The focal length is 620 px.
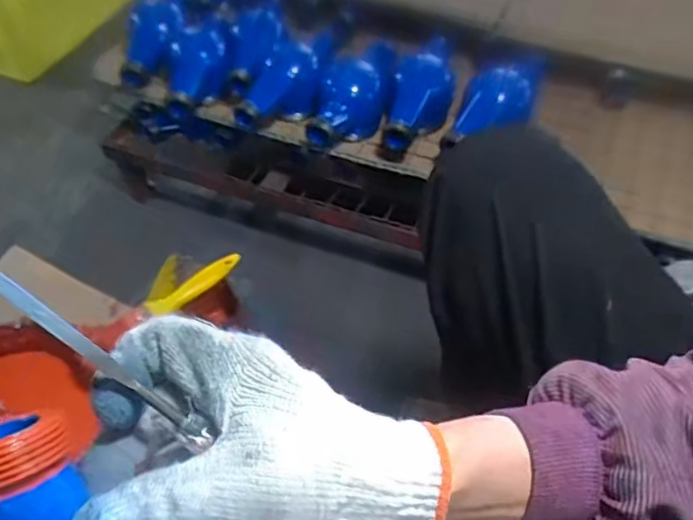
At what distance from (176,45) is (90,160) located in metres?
0.305

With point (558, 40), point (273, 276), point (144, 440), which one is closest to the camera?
point (144, 440)

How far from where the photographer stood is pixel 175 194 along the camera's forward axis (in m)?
1.070

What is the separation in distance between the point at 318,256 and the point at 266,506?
0.804m

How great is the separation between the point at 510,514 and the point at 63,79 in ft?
4.301

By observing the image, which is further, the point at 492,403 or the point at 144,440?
the point at 492,403

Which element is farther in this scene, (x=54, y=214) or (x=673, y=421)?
(x=54, y=214)

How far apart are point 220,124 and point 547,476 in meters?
0.745

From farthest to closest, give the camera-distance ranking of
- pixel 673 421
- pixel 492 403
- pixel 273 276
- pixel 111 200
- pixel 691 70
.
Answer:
pixel 111 200
pixel 273 276
pixel 691 70
pixel 492 403
pixel 673 421

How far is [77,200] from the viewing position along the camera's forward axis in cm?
105.6

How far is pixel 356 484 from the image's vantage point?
0.222m

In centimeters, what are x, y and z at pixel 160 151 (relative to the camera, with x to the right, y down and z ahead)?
(-29.3, -17.0, 97.0)

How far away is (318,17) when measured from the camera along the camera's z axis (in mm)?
1018

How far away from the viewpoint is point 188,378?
247 mm

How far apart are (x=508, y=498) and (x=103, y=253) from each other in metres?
0.932

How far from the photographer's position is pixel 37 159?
1.048 metres

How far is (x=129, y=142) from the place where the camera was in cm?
100.7

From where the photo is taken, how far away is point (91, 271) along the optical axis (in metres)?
1.047

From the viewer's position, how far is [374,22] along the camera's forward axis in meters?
0.988

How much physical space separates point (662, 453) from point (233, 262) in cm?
48.0

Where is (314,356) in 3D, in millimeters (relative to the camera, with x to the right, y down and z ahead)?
(-44, 135, 855)

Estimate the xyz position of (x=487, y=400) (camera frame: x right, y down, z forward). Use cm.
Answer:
(10.1, 10.1, 44.5)
